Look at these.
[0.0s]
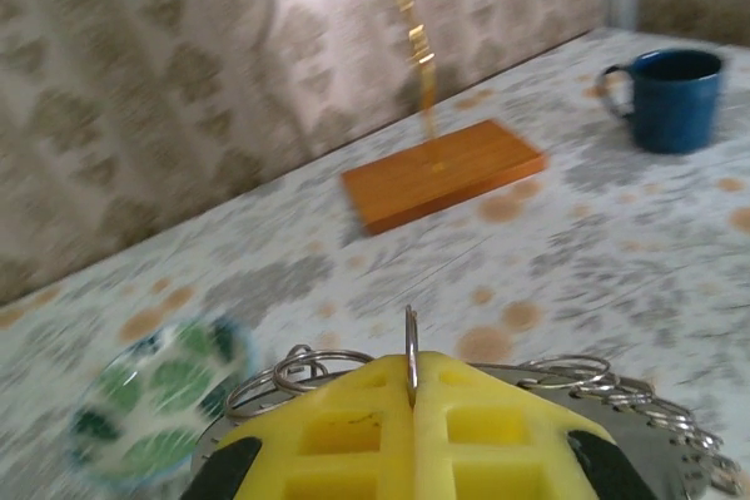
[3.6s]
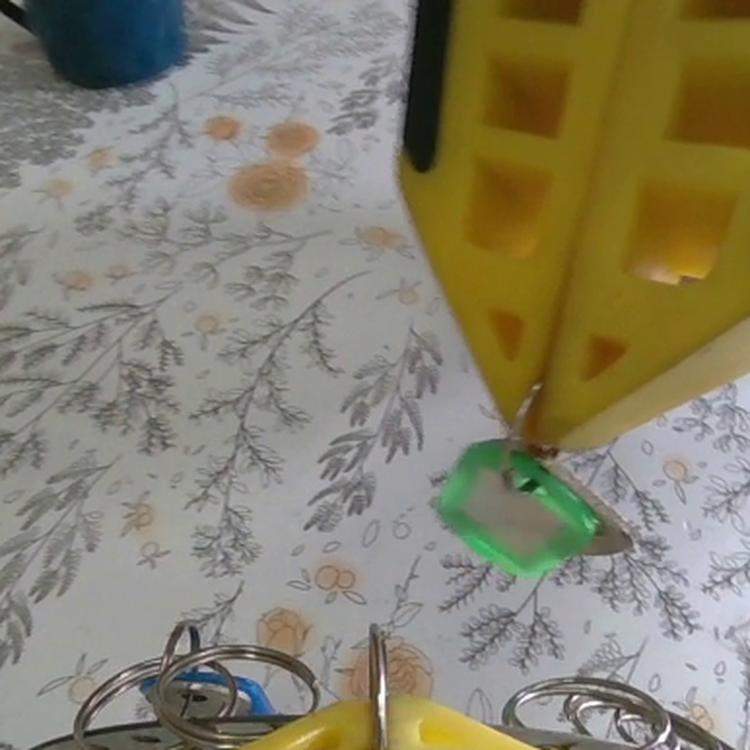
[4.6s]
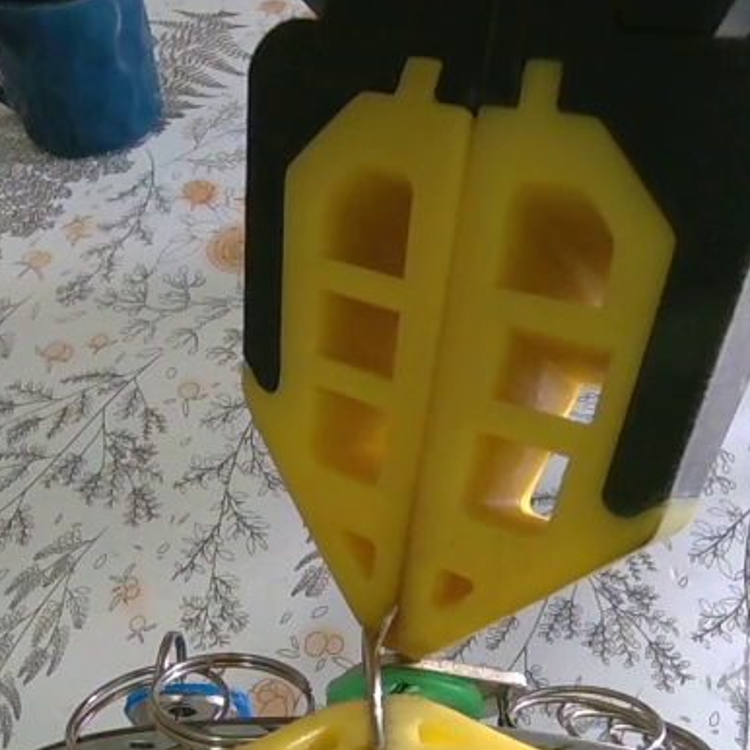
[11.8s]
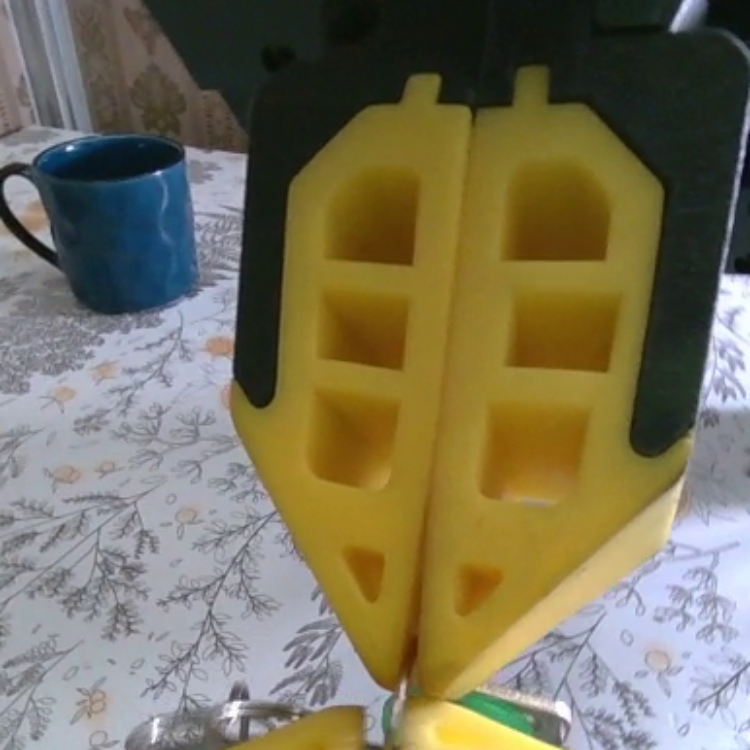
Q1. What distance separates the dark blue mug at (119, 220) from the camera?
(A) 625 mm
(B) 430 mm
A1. B

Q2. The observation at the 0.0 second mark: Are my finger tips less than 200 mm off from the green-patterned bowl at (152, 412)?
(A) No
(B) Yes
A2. A

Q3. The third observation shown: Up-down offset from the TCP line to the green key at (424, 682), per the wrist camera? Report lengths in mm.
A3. 2 mm up

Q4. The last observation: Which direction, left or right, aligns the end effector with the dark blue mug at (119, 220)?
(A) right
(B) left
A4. B

